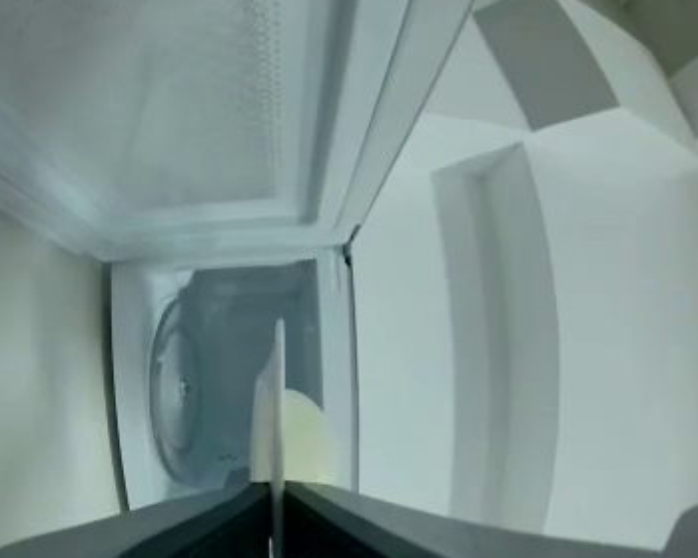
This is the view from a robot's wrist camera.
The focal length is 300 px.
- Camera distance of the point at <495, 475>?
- 0.644 meters
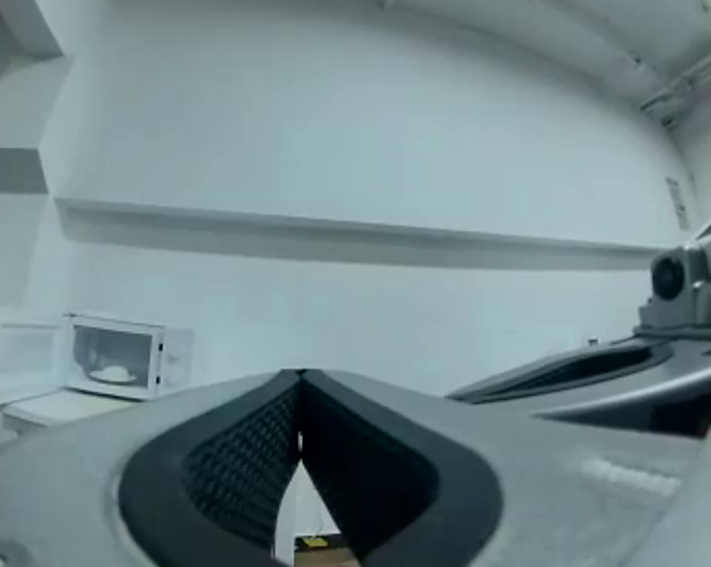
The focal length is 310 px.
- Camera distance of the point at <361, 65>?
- 1.506 meters
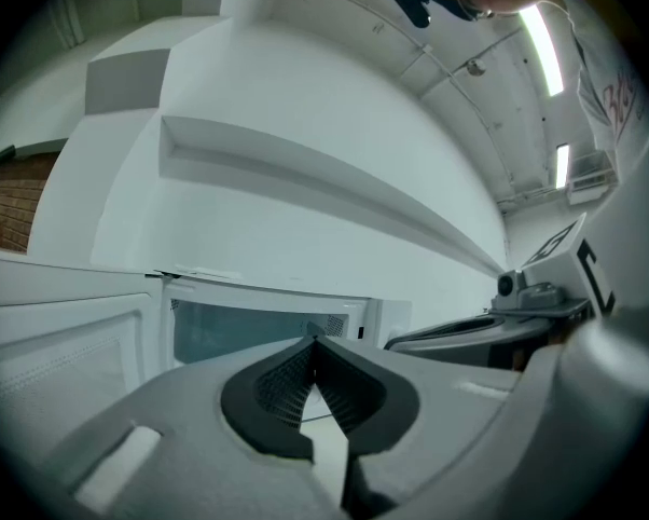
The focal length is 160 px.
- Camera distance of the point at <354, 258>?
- 0.729 meters
